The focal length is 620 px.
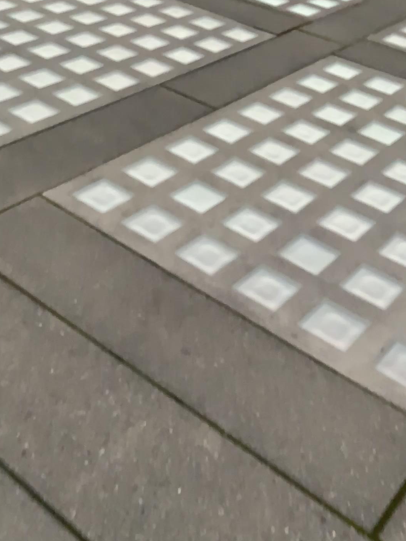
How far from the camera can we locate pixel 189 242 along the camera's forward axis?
2.33 metres

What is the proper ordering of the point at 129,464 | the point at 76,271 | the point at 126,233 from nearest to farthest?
the point at 129,464 < the point at 76,271 < the point at 126,233

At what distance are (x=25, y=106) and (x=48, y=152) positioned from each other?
1.62ft

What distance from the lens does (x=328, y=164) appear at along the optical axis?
9.33ft

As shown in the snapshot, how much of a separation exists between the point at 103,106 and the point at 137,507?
86.9 inches

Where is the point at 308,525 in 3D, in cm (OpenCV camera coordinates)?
(25, 61, 146)

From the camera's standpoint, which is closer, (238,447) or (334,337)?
(238,447)

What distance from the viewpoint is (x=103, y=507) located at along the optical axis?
1467 millimetres

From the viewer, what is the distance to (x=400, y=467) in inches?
63.2

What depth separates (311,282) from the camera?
7.15ft

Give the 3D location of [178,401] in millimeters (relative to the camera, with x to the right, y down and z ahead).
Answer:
(-69, 368, 1737)

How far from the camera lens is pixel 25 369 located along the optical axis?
5.89 ft

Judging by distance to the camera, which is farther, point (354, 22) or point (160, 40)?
point (354, 22)

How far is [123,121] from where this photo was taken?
9.98ft

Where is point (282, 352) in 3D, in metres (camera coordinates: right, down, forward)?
(0.24, 0.25, 1.90)

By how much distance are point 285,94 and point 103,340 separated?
6.75 feet

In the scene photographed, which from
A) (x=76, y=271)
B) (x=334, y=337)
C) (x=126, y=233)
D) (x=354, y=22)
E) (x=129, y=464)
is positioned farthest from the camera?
(x=354, y=22)

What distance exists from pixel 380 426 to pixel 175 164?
1526 mm

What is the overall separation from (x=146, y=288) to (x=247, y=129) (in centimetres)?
129

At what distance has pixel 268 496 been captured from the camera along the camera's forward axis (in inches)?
59.6

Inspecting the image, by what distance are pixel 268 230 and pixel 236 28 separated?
89.8 inches

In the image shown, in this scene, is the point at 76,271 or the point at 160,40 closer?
the point at 76,271

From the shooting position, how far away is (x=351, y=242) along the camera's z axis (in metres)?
2.38
